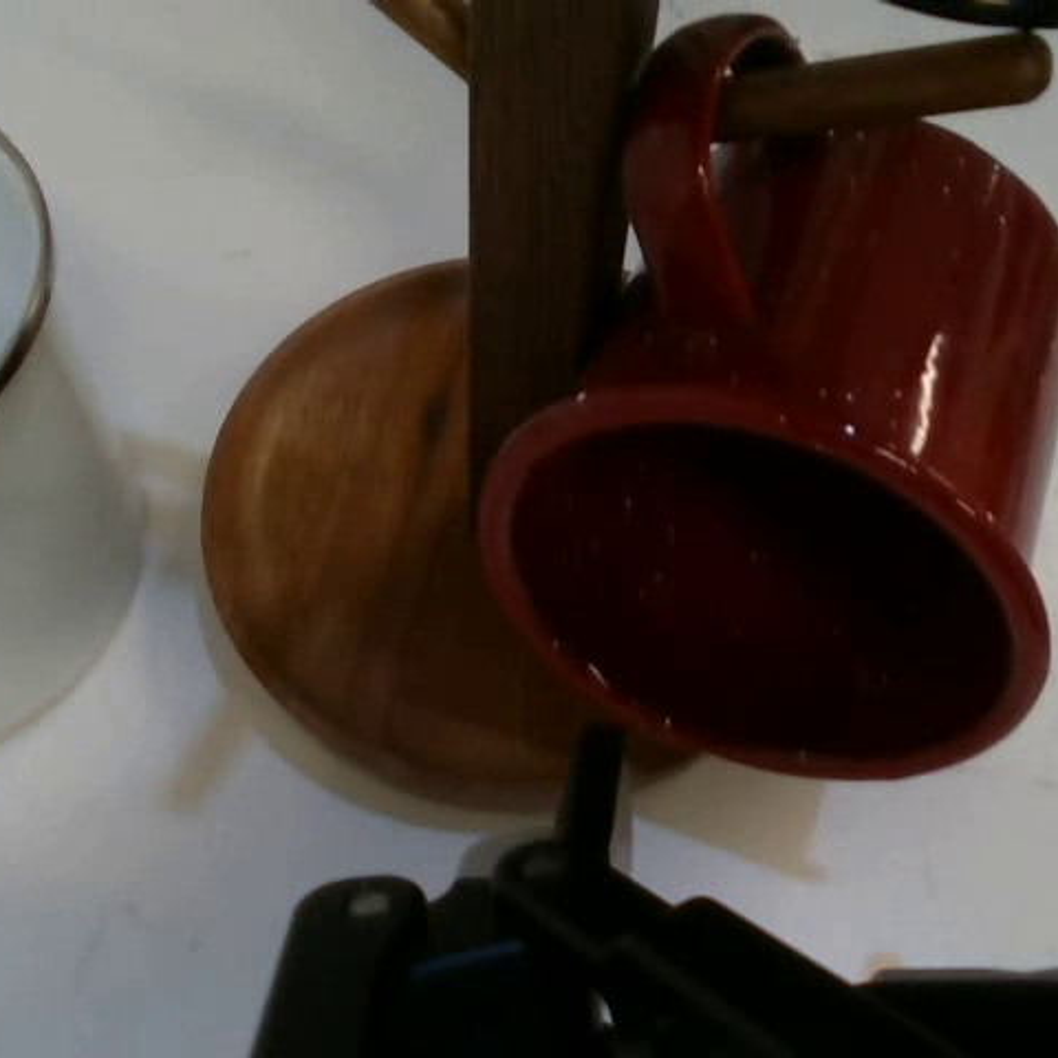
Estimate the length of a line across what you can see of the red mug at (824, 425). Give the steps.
Actual span: about 12.1 cm
Opposite edges: (700, 749), (938, 129)
Span in the image = sqrt((938 - 700)^2 + (749 - 129)^2) = 664 px
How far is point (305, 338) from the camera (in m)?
0.329
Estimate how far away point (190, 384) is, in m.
0.343
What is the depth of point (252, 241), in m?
0.370
